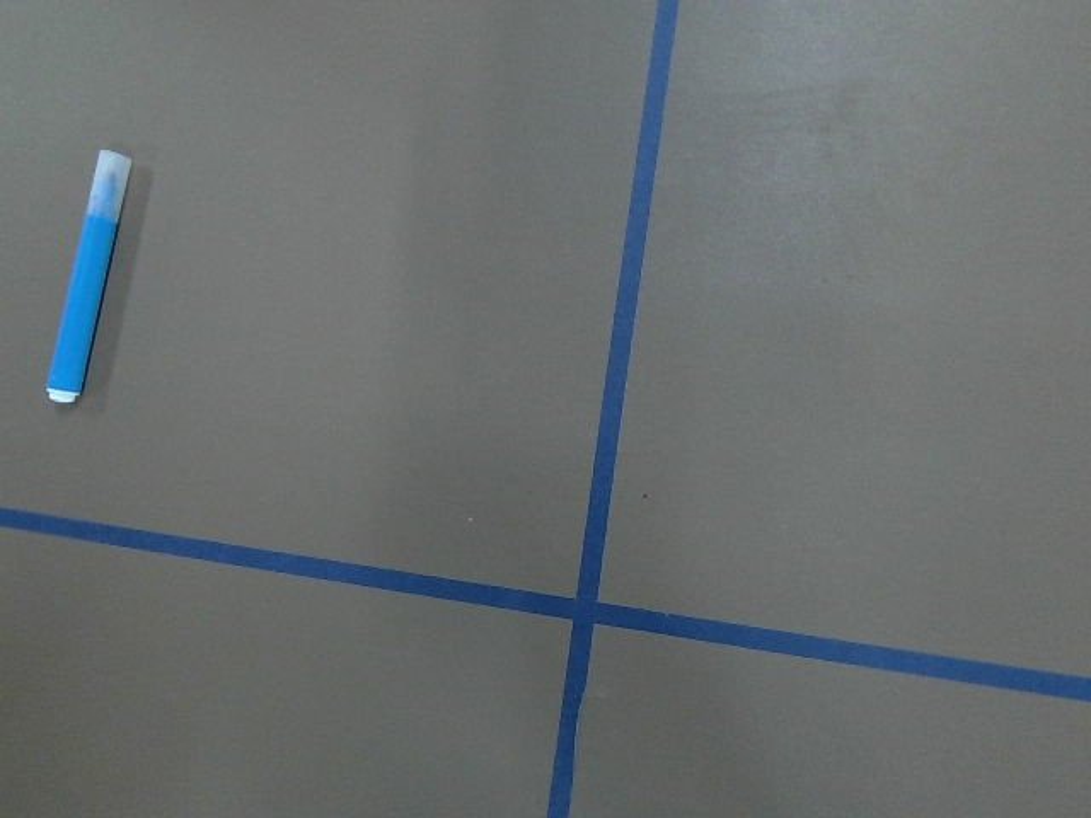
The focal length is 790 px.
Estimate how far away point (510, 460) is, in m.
0.38
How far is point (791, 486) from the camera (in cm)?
36.2
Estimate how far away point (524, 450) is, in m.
0.38
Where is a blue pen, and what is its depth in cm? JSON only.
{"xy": [111, 171], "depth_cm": 41.1}
